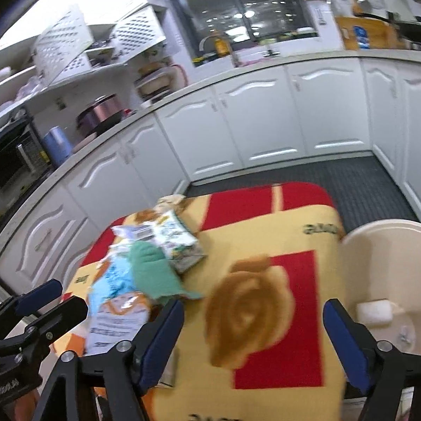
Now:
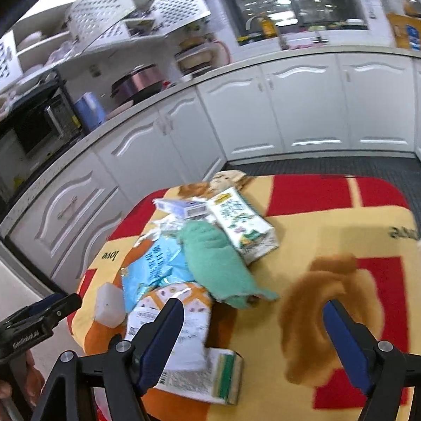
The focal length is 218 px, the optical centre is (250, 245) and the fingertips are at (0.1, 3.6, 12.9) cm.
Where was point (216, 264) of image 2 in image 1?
[150, 274]
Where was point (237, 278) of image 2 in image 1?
[166, 283]
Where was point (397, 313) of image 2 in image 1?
[307, 302]
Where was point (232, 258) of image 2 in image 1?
[163, 268]
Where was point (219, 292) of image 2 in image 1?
[152, 295]
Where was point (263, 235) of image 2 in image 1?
[189, 247]
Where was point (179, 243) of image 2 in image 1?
[129, 261]
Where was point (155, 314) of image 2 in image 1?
[111, 317]
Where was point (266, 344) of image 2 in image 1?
[194, 335]
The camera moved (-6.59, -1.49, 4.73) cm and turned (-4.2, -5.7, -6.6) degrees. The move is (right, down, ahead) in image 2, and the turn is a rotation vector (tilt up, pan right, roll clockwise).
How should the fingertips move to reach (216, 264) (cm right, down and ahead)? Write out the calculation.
Match in image 1: (150, 274)
Lens distortion: too large to triangulate
Depth by eye ≈ 21.2 cm
Right of the camera = (x - centre x) · depth / focal length = (216 - 250) · 21.2 / 218 = -3.3 cm
Down from the camera = (y - centre y) · depth / focal length = (264 - 245) · 21.2 / 218 = 1.8 cm
From the fingertips = (right, down, depth) - fingertips = (-3.3, 1.8, 21.2) - (0.1, 3.6, 12.9) = (-3.4, -1.8, 8.3) cm
Would closing now pinch that exact spot? no
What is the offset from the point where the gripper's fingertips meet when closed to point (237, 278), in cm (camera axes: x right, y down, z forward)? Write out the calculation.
Match in image 1: (166, 283)
Lens distortion: too large to triangulate
Depth by eye ≈ 20.6 cm
Right of the camera = (x - centre x) · depth / focal length = (237 - 250) · 20.6 / 218 = -1.2 cm
Down from the camera = (y - centre y) · depth / focal length = (278 - 245) · 20.6 / 218 = 3.1 cm
From the fingertips = (right, down, depth) - fingertips = (-1.2, 3.1, 20.6) - (0.1, 3.6, 12.9) = (-1.3, -0.5, 7.7) cm
Would closing now pinch that exact spot? no
